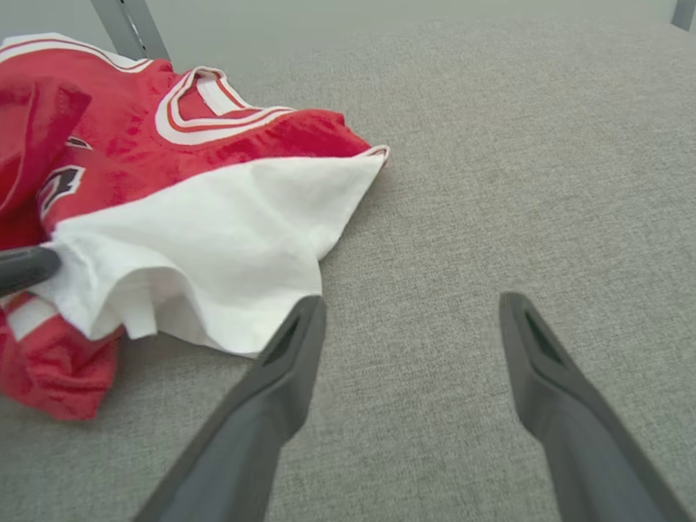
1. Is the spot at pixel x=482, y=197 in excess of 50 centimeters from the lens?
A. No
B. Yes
A.
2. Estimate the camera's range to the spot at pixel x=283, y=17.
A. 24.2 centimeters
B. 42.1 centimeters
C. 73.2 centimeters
C.
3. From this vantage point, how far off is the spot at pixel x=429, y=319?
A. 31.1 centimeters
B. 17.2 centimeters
B.
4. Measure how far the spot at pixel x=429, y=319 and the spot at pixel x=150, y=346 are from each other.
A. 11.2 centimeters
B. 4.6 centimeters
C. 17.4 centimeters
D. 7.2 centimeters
A.
